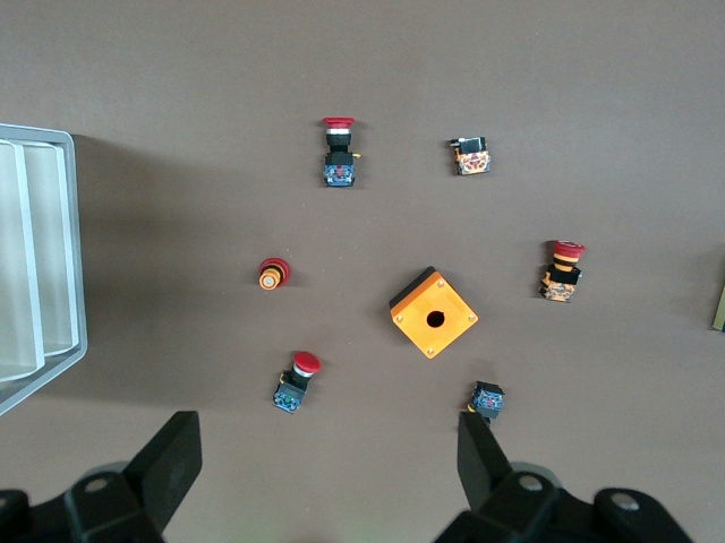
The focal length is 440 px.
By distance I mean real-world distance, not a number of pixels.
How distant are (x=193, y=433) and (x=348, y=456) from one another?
0.536 m

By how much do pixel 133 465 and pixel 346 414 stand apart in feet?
1.729

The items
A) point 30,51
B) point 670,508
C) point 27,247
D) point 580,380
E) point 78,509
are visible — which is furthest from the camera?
point 670,508

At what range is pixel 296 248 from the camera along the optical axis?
559mm

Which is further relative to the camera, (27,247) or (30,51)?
(30,51)

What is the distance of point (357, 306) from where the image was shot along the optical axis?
1.907 ft

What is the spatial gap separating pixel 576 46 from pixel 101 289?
2.154 ft

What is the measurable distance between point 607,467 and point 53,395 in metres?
0.808

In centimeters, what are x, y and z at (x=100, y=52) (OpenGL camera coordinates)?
(-30.2, 25.5, -49.5)

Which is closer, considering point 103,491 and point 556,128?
point 103,491

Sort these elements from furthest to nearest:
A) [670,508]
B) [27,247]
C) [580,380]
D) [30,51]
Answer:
1. [670,508]
2. [580,380]
3. [30,51]
4. [27,247]

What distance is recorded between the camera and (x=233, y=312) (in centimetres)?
57.8

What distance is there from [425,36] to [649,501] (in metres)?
0.520

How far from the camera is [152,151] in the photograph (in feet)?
1.718

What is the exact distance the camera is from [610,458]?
2.148 feet

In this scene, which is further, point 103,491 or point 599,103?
point 599,103

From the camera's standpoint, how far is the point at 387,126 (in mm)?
526

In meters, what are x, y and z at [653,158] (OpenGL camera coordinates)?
(0.360, 0.148, -0.545)

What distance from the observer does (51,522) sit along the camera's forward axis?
0.100 meters

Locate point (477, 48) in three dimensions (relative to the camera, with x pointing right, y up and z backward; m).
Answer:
(0.130, 0.266, -0.507)

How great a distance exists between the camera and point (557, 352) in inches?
23.93

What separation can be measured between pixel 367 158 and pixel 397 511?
20.56 inches

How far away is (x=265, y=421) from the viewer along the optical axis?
0.620 m
